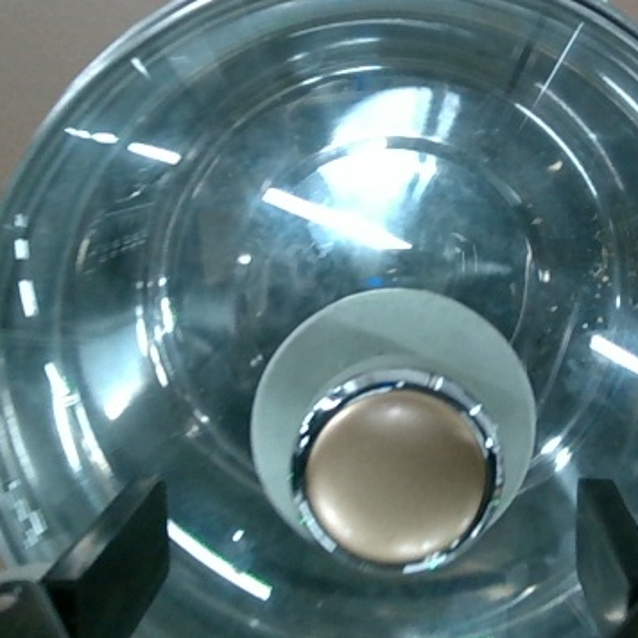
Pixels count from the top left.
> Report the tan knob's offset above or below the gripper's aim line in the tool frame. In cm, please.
up: 1.4
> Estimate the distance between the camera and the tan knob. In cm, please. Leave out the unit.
14.2
